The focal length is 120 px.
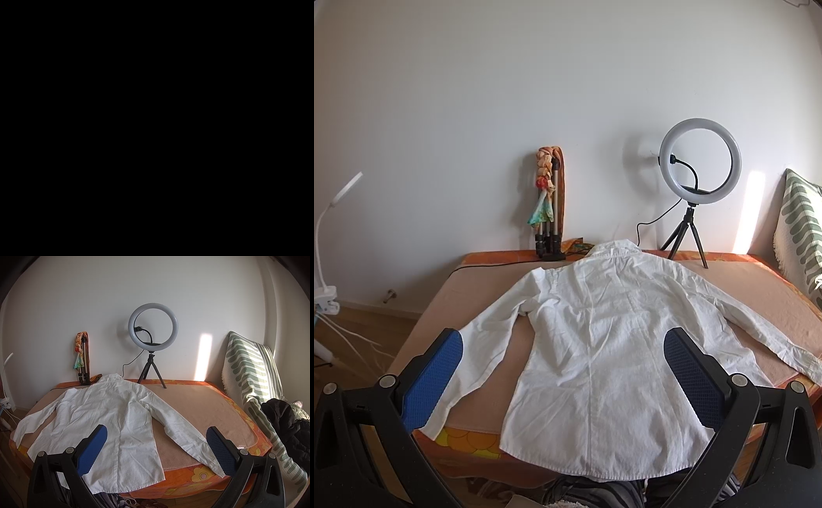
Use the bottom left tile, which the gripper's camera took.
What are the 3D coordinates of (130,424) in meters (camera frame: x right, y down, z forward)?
(-0.088, 0.117, 0.390)

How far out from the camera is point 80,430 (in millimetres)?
337

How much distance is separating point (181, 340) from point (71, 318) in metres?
0.741

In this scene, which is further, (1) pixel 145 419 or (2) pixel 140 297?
(2) pixel 140 297

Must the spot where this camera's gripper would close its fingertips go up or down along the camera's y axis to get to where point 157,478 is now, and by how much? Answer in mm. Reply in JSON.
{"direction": "down", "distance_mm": 176}

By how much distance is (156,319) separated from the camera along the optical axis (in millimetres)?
611

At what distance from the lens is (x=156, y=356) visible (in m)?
0.727

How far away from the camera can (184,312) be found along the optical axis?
605mm

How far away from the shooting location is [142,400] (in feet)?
1.726

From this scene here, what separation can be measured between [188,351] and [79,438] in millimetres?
747

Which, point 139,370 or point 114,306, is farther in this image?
point 139,370

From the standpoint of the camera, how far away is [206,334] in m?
0.686

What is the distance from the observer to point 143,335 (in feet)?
2.138

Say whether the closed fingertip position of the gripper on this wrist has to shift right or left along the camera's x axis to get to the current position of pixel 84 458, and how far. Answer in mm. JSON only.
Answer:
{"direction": "left", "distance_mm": 52}

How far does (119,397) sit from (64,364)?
54.5 centimetres

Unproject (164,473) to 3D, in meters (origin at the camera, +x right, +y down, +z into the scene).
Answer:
(0.022, 0.209, 0.247)

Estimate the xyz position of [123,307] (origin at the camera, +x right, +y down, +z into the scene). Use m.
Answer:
(-0.193, -0.486, 0.558)

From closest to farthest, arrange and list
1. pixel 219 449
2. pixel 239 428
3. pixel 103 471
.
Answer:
pixel 219 449, pixel 103 471, pixel 239 428

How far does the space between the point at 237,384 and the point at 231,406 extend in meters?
0.205

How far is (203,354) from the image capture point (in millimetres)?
750

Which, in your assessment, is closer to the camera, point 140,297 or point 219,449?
point 219,449

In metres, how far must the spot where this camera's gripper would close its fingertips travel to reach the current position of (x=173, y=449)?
0.240

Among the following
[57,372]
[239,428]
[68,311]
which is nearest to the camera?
[239,428]

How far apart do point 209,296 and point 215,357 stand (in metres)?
0.451

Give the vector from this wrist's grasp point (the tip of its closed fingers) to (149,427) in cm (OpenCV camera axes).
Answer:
(-2.3, 8.8, 26.6)

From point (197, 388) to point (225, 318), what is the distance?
1.833 feet

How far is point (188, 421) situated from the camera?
16.64 inches
